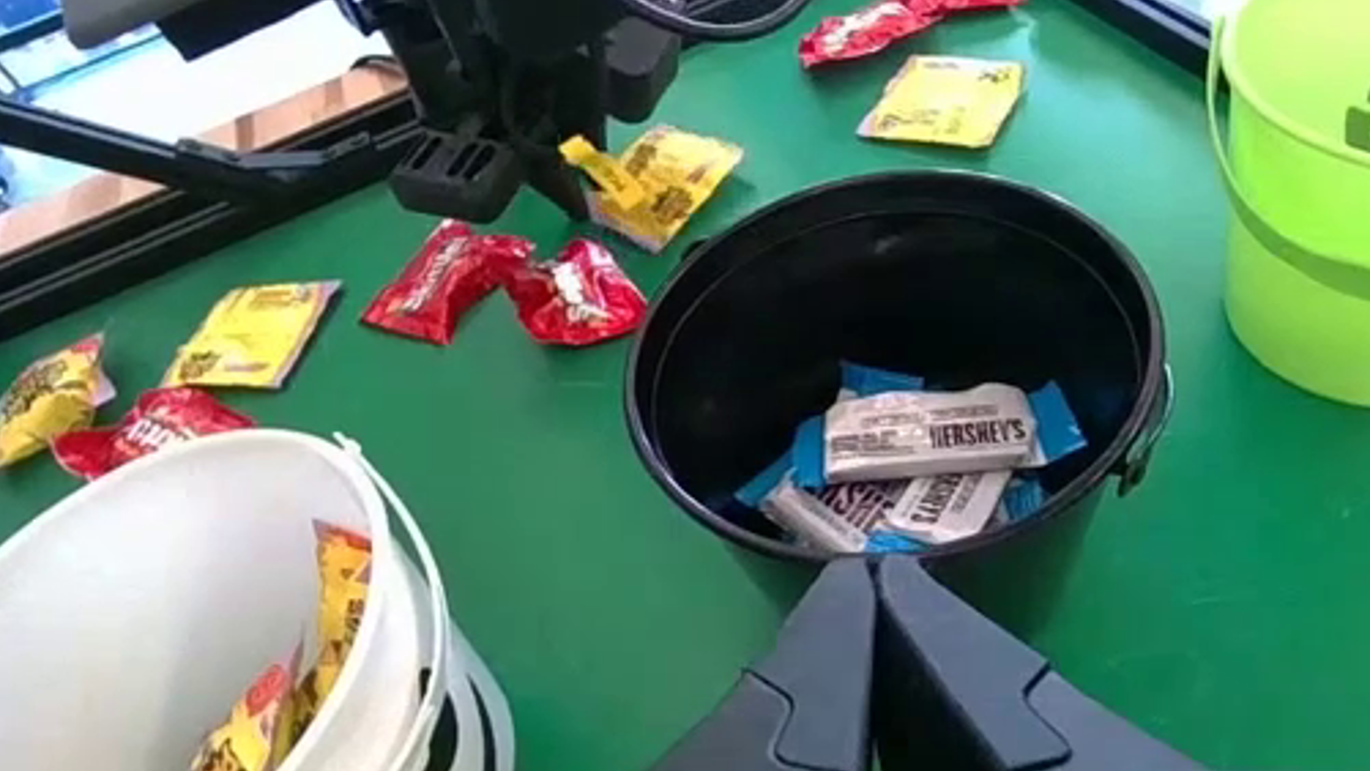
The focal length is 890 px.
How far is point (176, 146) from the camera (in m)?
0.53
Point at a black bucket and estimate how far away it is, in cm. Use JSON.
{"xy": [931, 274], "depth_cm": 30.7}
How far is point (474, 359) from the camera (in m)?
0.45
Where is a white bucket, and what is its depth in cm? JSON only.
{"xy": [94, 646], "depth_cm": 28.0}
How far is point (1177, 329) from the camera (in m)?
0.38
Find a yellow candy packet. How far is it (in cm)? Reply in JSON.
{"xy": [950, 97], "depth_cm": 50.0}
